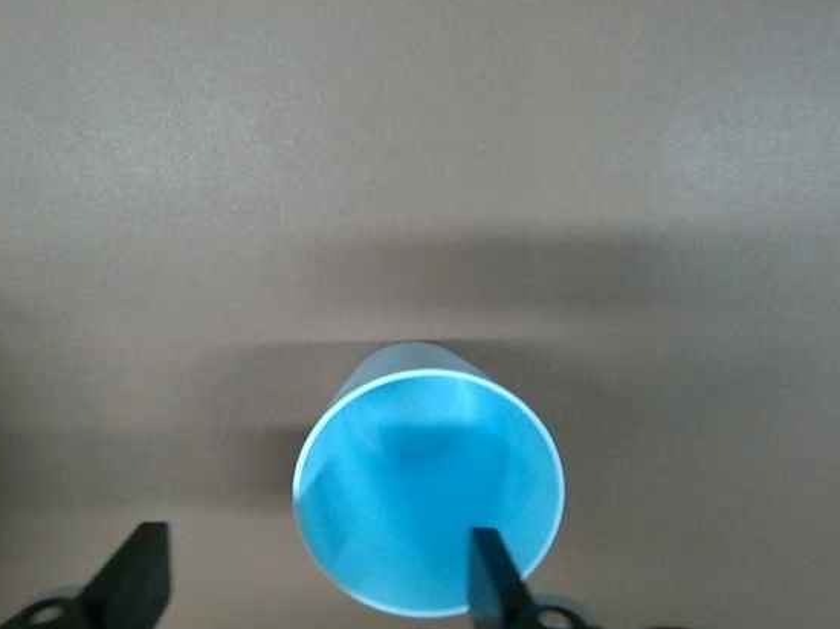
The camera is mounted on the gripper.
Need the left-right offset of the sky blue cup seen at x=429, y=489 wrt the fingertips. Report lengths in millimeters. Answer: right by 40 millimeters
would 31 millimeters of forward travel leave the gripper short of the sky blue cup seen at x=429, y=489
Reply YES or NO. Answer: YES
